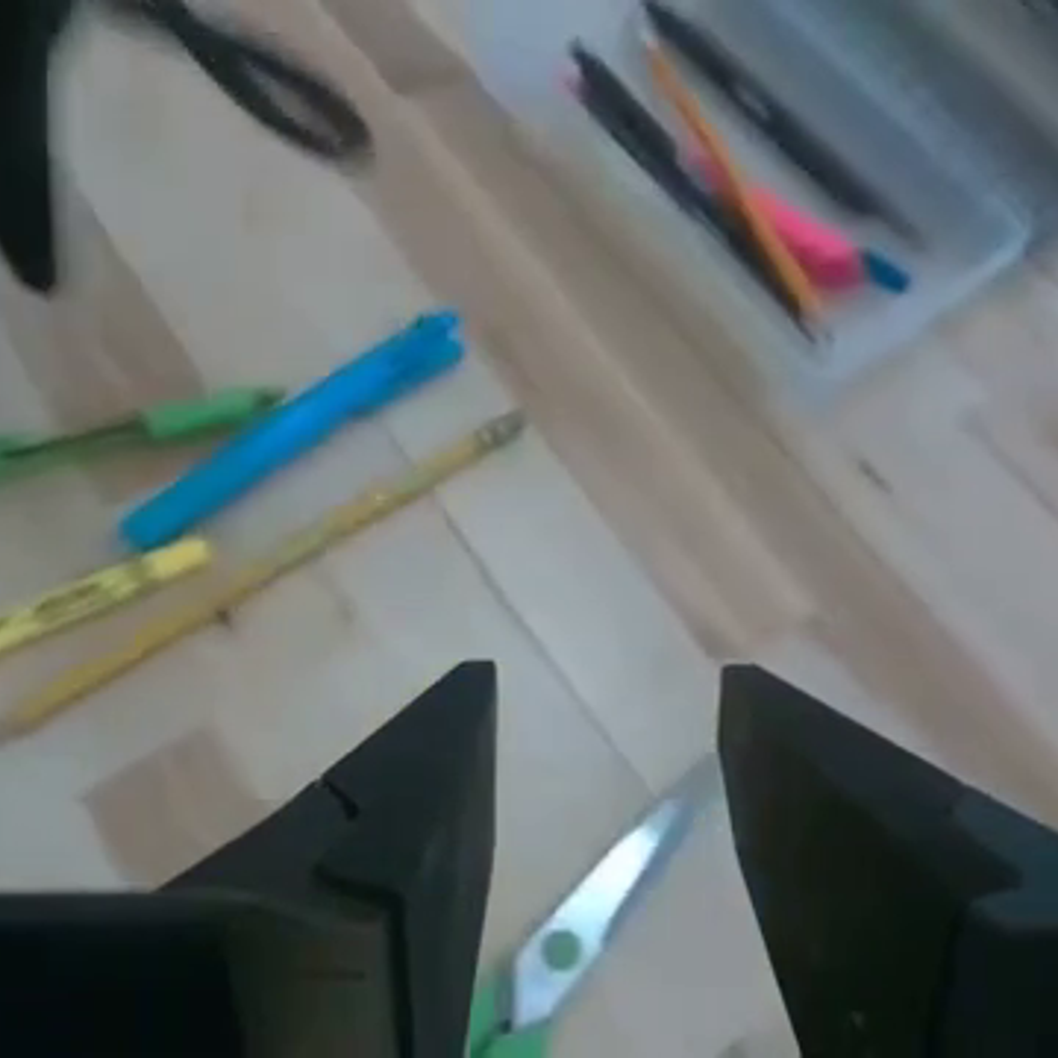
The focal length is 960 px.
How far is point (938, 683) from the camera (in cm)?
32.1
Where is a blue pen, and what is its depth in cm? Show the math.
Pixel: (421, 351)
Edges: (123, 537), (457, 328)
Size in the image = sqrt((457 - 123)^2 + (537 - 328)^2) = 394 px
Actual size ≈ 13.1 cm
Distance = focal length * actual size / size in the image = 960 * 13.1 / 394 = 31.9 cm
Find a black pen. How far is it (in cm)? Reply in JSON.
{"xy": [697, 45], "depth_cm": 43.1}
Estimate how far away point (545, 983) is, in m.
0.254
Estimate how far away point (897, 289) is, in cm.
38.5
